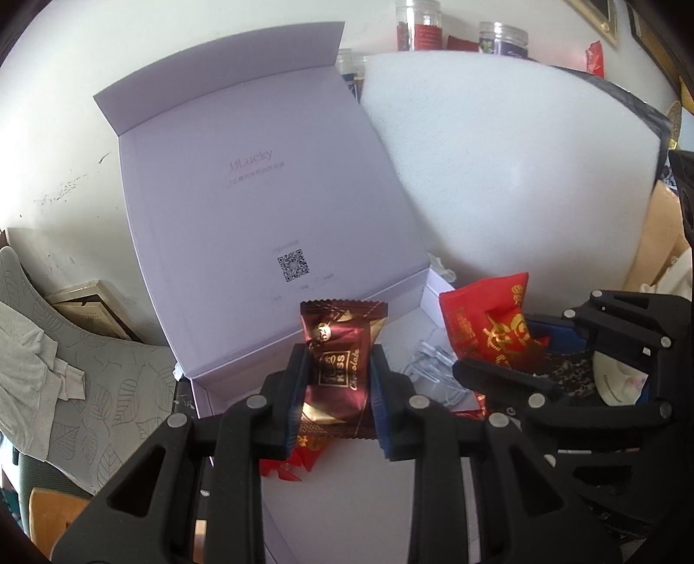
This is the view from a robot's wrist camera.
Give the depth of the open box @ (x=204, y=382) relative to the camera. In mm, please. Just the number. 176
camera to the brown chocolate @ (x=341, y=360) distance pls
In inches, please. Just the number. 4.5
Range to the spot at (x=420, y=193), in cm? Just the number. 21.6
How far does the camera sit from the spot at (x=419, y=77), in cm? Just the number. 17.4
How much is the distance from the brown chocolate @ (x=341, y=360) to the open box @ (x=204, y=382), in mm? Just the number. 128
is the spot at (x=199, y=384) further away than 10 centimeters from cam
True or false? true
